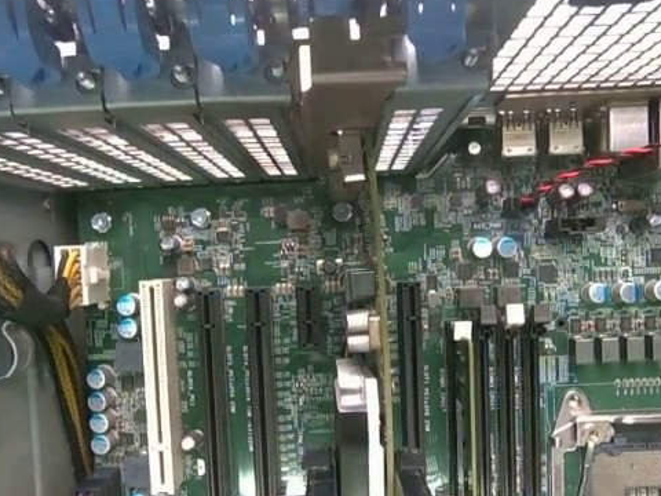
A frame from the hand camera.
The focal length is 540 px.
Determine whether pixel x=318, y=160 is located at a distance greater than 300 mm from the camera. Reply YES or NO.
NO
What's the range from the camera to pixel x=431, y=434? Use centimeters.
22.1 cm.
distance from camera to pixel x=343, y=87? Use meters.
Estimated at 0.118 m.
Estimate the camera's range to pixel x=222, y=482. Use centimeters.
Depth: 22.1 cm.
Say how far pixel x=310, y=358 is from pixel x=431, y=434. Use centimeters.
Around 6.0 cm.
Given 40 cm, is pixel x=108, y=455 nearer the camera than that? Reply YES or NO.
YES
